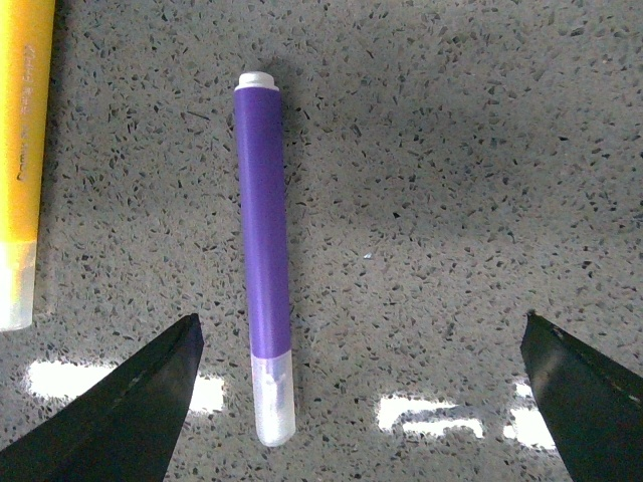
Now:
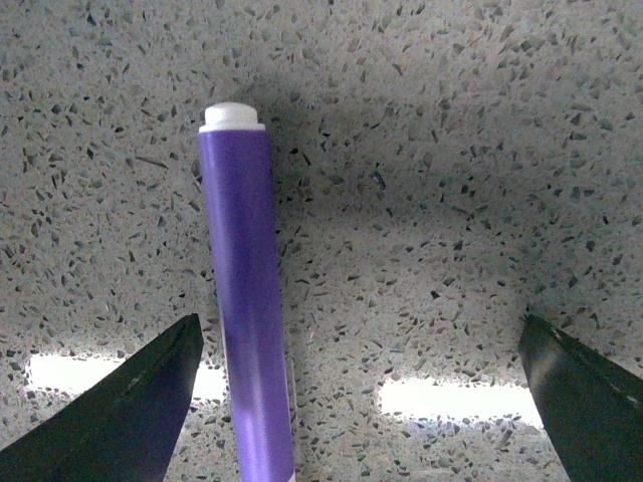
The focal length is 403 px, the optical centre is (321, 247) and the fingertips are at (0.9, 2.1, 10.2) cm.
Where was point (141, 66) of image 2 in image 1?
[195, 49]
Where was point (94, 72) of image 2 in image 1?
[163, 52]
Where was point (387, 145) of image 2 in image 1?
[362, 105]
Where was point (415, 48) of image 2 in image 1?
[381, 40]
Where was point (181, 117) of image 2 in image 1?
[221, 84]
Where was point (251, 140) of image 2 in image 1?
[270, 94]
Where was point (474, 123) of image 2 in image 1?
[422, 91]
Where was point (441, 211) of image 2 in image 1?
[400, 153]
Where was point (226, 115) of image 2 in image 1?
[254, 77]
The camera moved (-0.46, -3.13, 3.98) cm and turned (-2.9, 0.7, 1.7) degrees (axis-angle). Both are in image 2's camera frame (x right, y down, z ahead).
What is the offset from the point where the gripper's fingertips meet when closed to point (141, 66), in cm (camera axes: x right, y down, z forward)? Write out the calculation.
Match in image 1: (195, 49)
Lens distortion: small
Without the rotation = (195, 49) rotated by (2.9, -0.7, -1.7) degrees = (180, 26)
Disparity in y = 26 − 66 = -40 px
Pixels from centre = 26 − 247 = -221 px
Depth = (focal length × move down − pixels from centre × move ahead) / disparity = (403 × (-3.13) − (-221) × 3.98) / (-40) = (-1261.39 − (-879.58)) / (-40) = -381.81 / (-40) = 9.5 cm
Right of the camera = (x − centre x) × depth / focal length = (141 − 321) × 9.5 / 403 = -4.2 cm
Down from the camera = (y − centre y) × depth / focal length = (66 − 247) × 9.5 / 403 = -4.3 cm
Offset = (right, down, depth) − fingertips = (-4.2, -4.3, 9.5) − (0.9, 2.1, 10.2) = (-5.1, -6.4, -0.7) cm
Between the fingers? no
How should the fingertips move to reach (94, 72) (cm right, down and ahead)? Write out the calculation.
Match in image 1: (163, 52)
Lens distortion: small
Without the rotation = (163, 52) rotated by (2.9, -0.7, -1.7) degrees = (147, 30)
Disparity in x = 147 − 94 = 53 px
Pixels from centre = 147 − 321 = -174 px
Depth = (focal length × move right − pixels from centre × move ahead) / disparity = (403 × (-0.46) − (-174) × 3.98) / 53 = (-185.38 − (-692.52)) / 53 = 507.14 / 53 = 9.6 cm
Right of the camera = (x − centre x) × depth / focal length = (94 − 321) × 9.6 / 403 = -5.4 cm
Down from the camera = (y − centre y) × depth / focal length = (72 − 247) × 9.6 / 403 = -4.2 cm
Offset = (right, down, depth) − fingertips = (-5.4, -4.2, 9.6) − (0.9, 2.1, 10.2) = (-6.3, -6.3, -0.6) cm
Between the fingers? no
